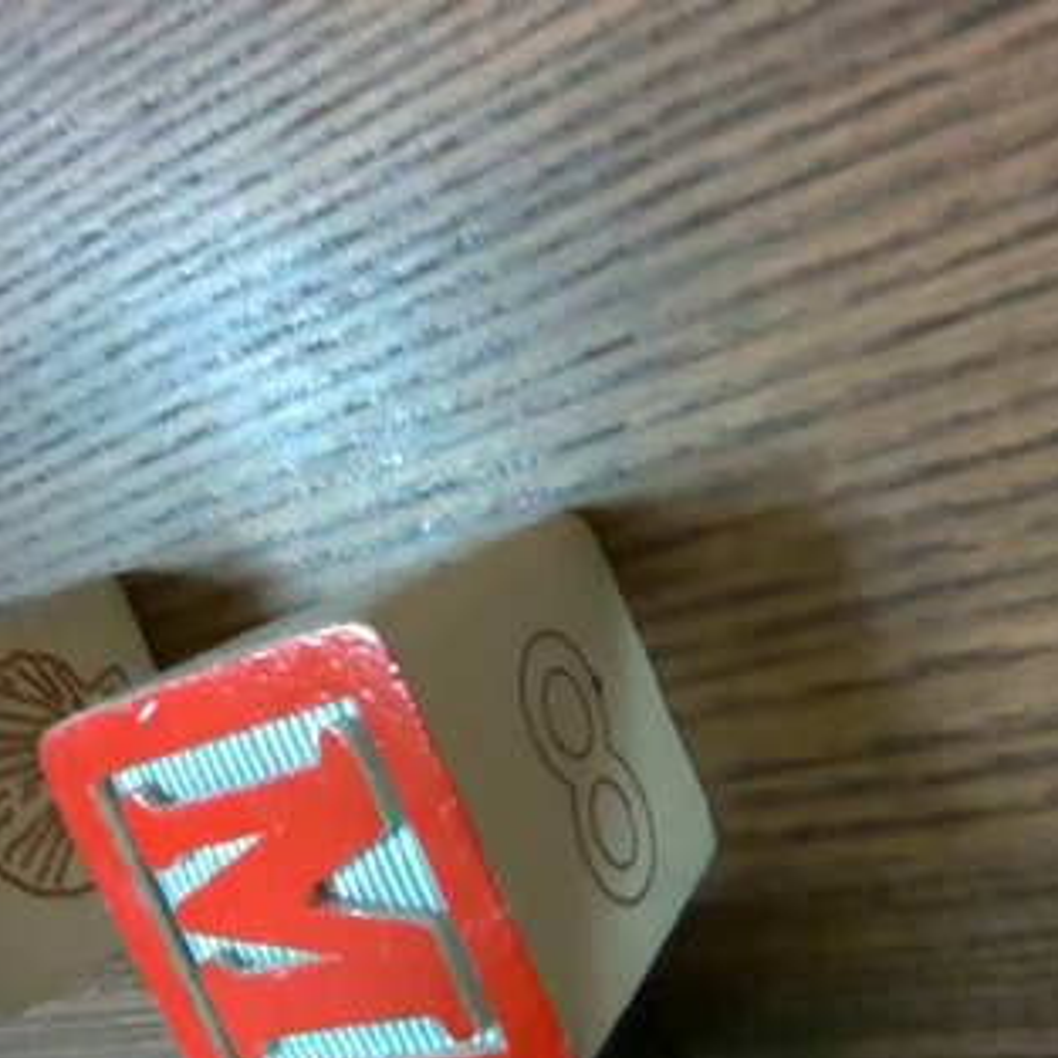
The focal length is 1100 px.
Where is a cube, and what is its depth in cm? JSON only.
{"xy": [383, 806], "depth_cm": 6.2}
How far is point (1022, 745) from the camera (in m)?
0.077
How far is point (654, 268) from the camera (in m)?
0.077
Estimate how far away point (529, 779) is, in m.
0.066
